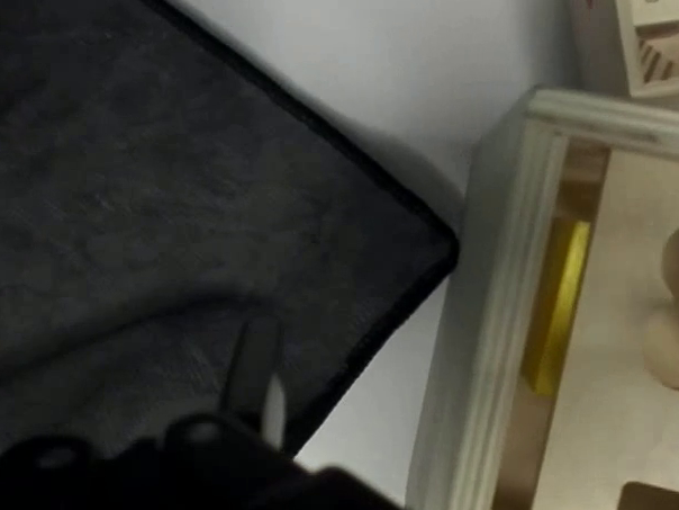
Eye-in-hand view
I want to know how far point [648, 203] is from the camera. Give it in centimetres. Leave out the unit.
18.6

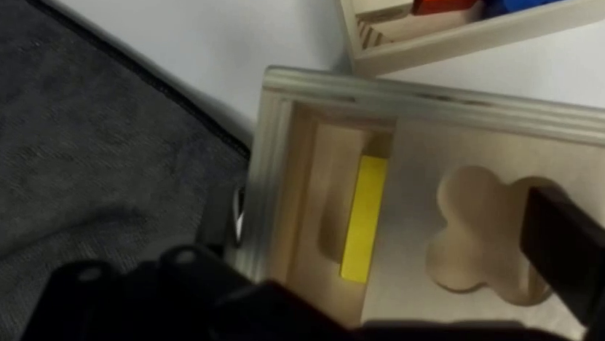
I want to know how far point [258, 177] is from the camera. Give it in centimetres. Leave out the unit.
16.7

